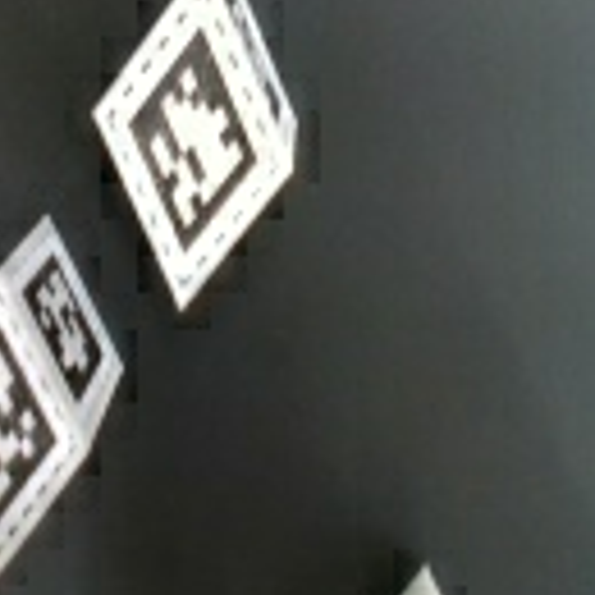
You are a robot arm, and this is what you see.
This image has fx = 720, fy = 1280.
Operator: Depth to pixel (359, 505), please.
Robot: 19.5 cm from the camera.
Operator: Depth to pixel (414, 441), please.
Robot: 19.1 cm from the camera.
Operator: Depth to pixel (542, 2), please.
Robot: 17.2 cm from the camera.
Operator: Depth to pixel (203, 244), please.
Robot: 15.3 cm from the camera.
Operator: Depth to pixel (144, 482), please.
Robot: 19.6 cm from the camera.
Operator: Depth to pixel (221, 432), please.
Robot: 19.3 cm from the camera.
